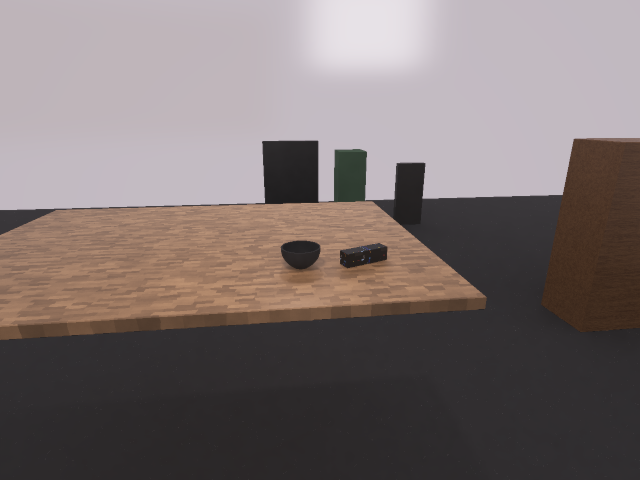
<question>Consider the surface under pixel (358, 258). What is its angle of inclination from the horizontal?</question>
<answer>89 deg</answer>
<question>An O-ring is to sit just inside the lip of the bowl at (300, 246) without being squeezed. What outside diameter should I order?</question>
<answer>8.9 centimetres</answer>
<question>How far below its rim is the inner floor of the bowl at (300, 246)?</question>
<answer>4.9 centimetres</answer>
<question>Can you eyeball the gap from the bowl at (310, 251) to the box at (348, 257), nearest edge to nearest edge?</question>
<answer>5.0 centimetres</answer>
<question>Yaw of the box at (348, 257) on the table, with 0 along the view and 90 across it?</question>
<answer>61 deg</answer>
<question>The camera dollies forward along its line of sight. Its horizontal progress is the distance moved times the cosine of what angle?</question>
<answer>18 deg</answer>
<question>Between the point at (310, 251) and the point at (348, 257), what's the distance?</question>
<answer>10.3 centimetres</answer>
